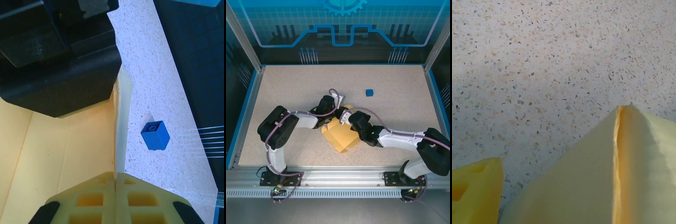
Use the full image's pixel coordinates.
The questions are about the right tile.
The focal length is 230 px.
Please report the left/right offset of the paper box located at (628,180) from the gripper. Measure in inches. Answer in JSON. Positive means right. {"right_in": 1.0}
